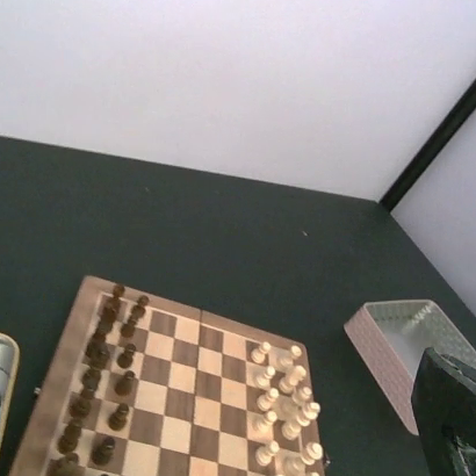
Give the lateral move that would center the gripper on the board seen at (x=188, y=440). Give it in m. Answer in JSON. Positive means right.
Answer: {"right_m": -0.019}
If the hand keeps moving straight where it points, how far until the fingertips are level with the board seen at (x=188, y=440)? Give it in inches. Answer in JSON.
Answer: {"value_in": 8.6}
